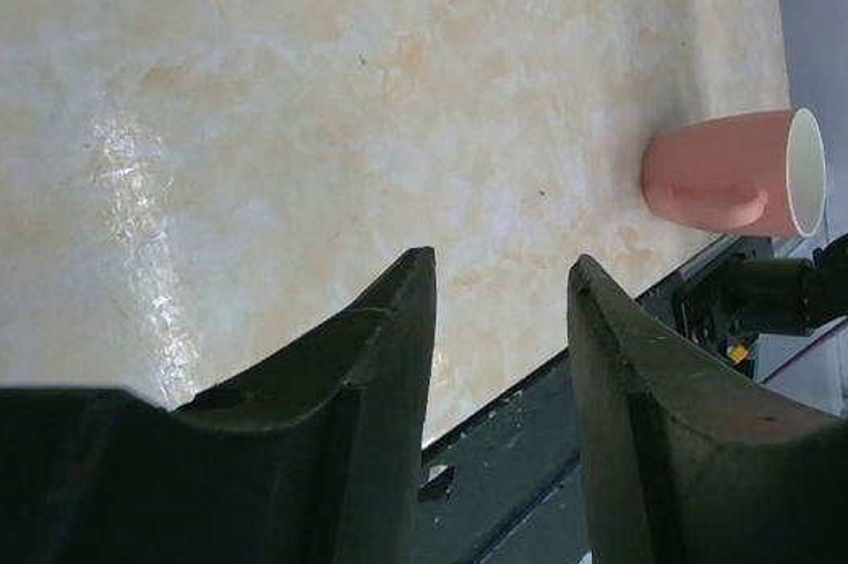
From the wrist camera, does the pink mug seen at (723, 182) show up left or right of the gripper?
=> right
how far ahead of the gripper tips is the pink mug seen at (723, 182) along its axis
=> 7.8 in
